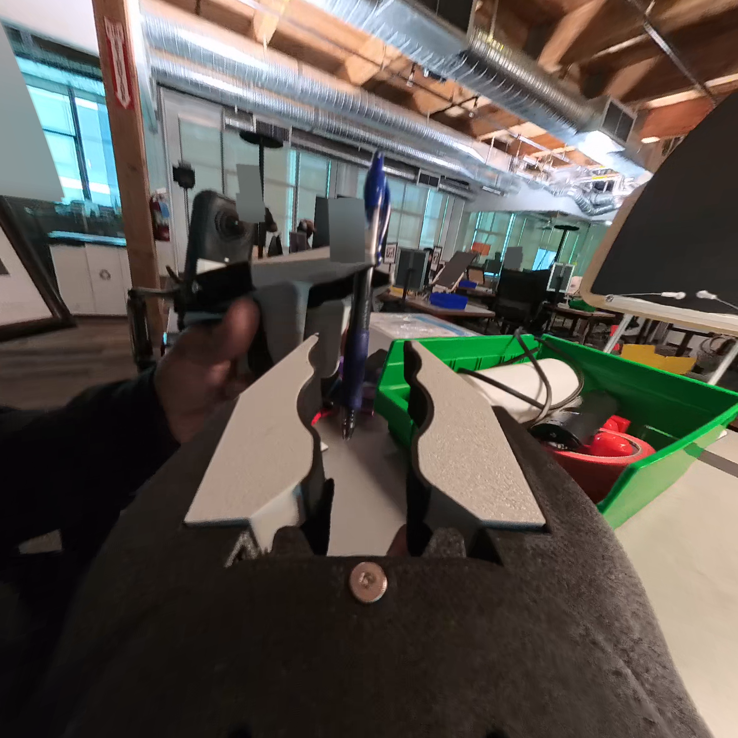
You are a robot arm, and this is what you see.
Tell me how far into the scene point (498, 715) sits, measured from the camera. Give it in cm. 3.9
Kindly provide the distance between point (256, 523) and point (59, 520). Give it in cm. 28.5
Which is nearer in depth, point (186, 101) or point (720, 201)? point (720, 201)
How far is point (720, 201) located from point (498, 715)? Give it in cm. 74.1
